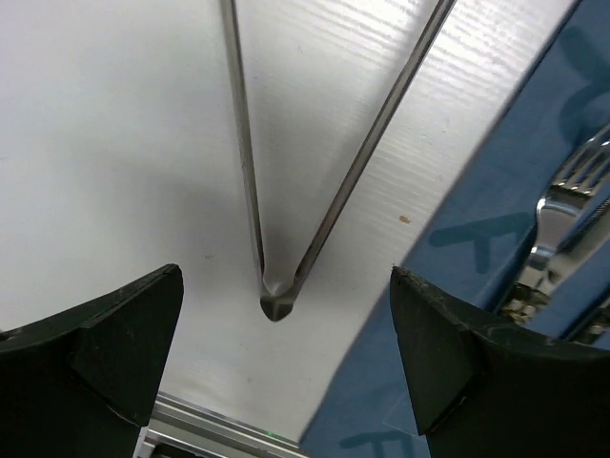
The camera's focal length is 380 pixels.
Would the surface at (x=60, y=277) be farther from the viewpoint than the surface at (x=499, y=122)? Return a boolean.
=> true
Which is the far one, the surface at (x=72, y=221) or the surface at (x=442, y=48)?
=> the surface at (x=72, y=221)
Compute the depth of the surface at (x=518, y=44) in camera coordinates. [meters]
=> 0.167 meters
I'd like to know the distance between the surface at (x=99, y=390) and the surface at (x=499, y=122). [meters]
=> 0.196 meters
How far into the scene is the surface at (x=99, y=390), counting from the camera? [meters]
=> 0.090 meters
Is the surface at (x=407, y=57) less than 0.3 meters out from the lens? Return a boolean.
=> true
